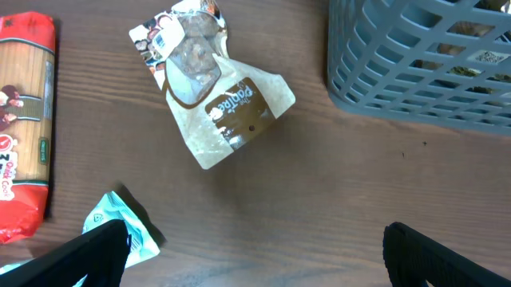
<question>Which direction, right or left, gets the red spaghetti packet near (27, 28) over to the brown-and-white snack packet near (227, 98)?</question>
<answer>right</answer>
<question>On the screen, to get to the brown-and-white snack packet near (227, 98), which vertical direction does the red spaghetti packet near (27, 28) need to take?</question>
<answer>down</answer>
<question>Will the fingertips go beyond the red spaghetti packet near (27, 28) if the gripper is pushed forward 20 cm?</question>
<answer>no</answer>
